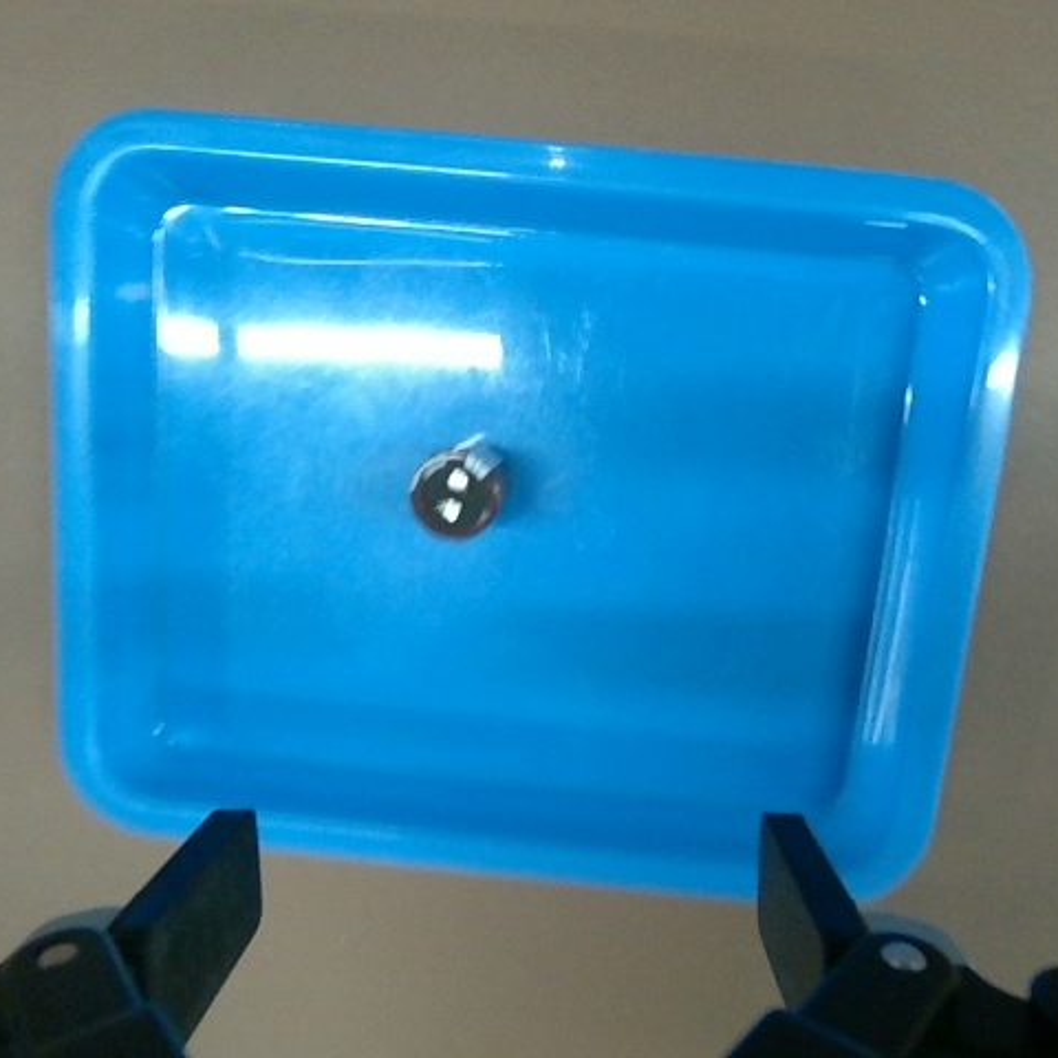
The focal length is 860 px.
Operator: How wide does the blue tray at pixel (102, 441) measure?
Robot: 0.333m
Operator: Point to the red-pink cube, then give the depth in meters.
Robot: red-pink cube not visible
